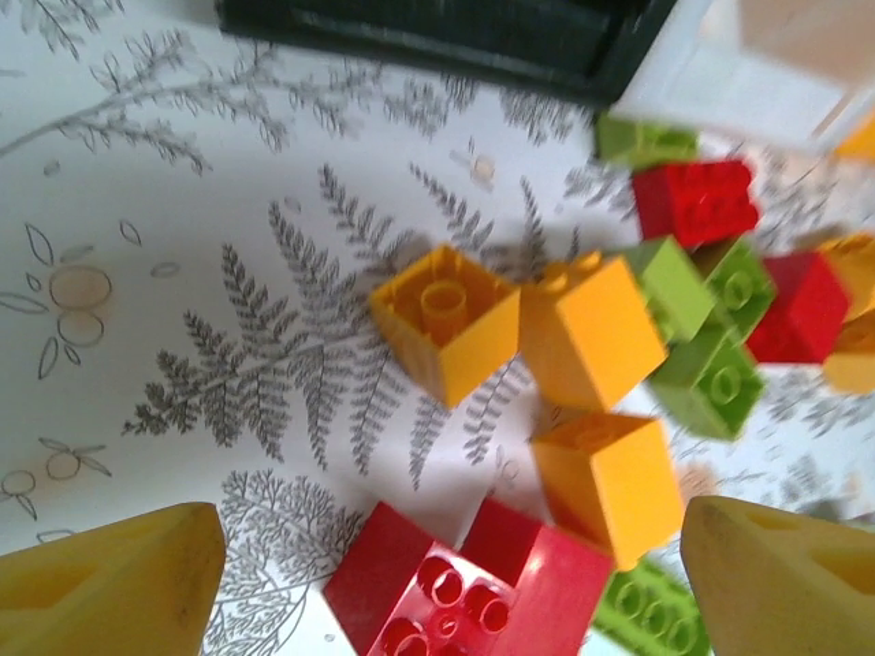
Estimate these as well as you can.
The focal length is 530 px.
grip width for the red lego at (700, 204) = 30mm.
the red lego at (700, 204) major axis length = 46mm.
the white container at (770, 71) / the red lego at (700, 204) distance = 50mm.
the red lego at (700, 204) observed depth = 203mm.
